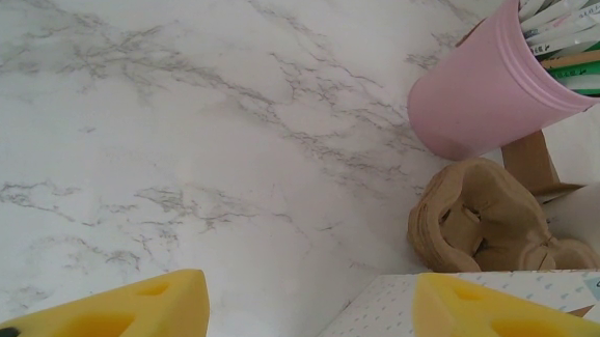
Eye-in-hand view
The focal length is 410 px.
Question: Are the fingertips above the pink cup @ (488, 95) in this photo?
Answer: no

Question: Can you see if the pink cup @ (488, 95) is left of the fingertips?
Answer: no

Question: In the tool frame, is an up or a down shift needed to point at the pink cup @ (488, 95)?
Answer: down

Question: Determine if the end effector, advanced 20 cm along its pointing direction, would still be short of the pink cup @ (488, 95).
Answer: yes

